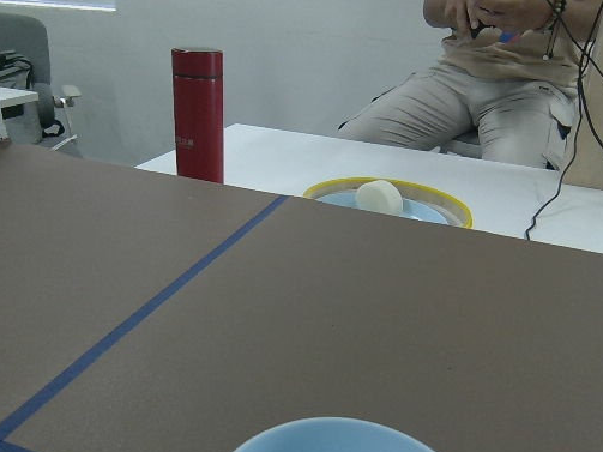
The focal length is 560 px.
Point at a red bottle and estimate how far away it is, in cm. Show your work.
Position in the image: (198, 67)
Endpoints: (174, 115), (222, 115)
Size in the image = 222 − 174 = 48 px
Actual size ≈ 6.2 cm
Depth = focal length × actual size ÷ size in the image = 560 × 6.2 ÷ 48 = 72.3 cm
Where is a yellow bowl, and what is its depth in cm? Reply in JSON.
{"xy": [453, 209], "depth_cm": 74.3}
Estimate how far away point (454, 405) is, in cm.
31.8
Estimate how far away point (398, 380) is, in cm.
33.6
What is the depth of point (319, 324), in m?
0.385
